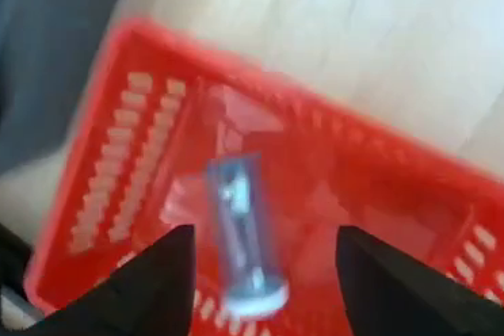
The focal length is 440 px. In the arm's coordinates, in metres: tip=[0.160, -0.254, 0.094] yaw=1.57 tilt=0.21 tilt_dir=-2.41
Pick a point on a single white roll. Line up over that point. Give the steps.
Single white roll: pixel (240, 235)
Going straight down, the gripper lands at: (274, 166)
Offset right in the image ≈ -0.015 m
Offset up in the image ≈ -0.031 m
Image right, in the arm's axes = (cos(yaw), sin(yaw)) = (cos(1.57), sin(1.57)) = (0.001, 1.000)
Image up, in the arm's axes = (-sin(yaw), cos(yaw)) = (-1.000, 0.001)
Move = offset right × image right + offset up × image up = -0.015 × (0.001, 1.000) + (-0.031) × (-1.000, 0.001) = (0.031, -0.015) m
Target = tip + move = (0.160, -0.254) + (0.031, -0.015) = (0.191, -0.269) m
Length of the move = √(0.031² + (-0.015)²) = 0.034 m
Already lined up (within 0.02 m)? 0.034 ≥ 0.02, so no
